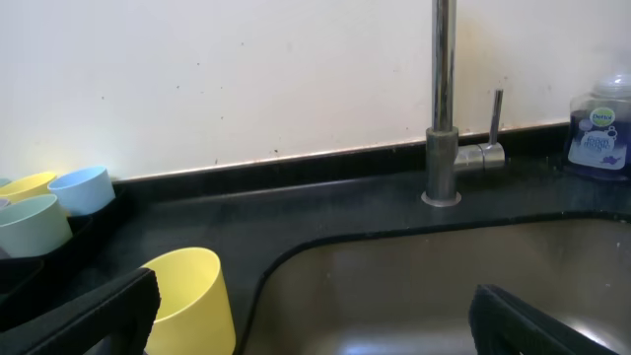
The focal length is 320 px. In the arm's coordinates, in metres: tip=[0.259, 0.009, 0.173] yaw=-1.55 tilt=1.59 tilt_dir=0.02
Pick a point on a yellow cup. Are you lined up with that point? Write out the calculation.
Yellow cup: pixel (193, 328)
Where the gripper would land if lowered straight down: below the picture
Gap right in the picture ≈ -0.105 m
Gap up in the picture ≈ 0.076 m
Picture right, in the arm's axes = (cos(yaw), sin(yaw)) = (cos(-1.55), sin(-1.55)) = (0.021, -1.000)
Picture up, in the arm's axes = (-sin(yaw), cos(yaw)) = (1.000, 0.021)
Move = gap right × picture right + gap up × picture up = -0.105 × (0.021, -1.000) + 0.076 × (1.000, 0.021) = (0.074, 0.107) m
New position = tip + move = (0.259, 0.009) + (0.074, 0.107) = (0.333, 0.116) m
Length of the move = √(0.074² + 0.107²) = 0.130 m
Lined up (within 0.02 m)? 0.130 ≥ 0.02, so no
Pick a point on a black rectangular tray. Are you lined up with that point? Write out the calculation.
Black rectangular tray: pixel (35, 276)
Where the gripper would land if lowered straight down: below the picture
Gap right in the picture ≈ -0.329 m
Gap up in the picture ≈ 0.180 m
Picture right, in the arm's axes = (cos(yaw), sin(yaw)) = (cos(-1.55), sin(-1.55)) = (0.021, -1.000)
Picture up, in the arm's axes = (-sin(yaw), cos(yaw)) = (1.000, 0.021)
Move = gap right × picture right + gap up × picture up = -0.329 × (0.021, -1.000) + 0.180 × (1.000, 0.021) = (0.173, 0.333) m
New position = tip + move = (0.259, 0.009) + (0.173, 0.333) = (0.432, 0.342) m
Length of the move = √(0.173² + 0.333²) = 0.375 m
Lined up (within 0.02 m)? 0.375 ≥ 0.02, so no
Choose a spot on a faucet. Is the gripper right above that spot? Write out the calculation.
Faucet: pixel (452, 159)
Where the gripper would land if lowered straight down: below the picture
Gap right in the picture ≈ 0.136 m
Gap up in the picture ≈ 0.275 m
Picture right, in the arm's axes = (cos(yaw), sin(yaw)) = (cos(-1.55), sin(-1.55)) = (0.021, -1.000)
Picture up, in the arm's axes = (-sin(yaw), cos(yaw)) = (1.000, 0.021)
Move = gap right × picture right + gap up × picture up = 0.136 × (0.021, -1.000) + 0.275 × (1.000, 0.021) = (0.278, -0.130) m
New position = tip + move = (0.259, 0.009) + (0.278, -0.130) = (0.537, -0.121) m
Length of the move = √(0.278² + (-0.130)²) = 0.307 m
Lined up (within 0.02 m)? 0.307 ≥ 0.02, so no
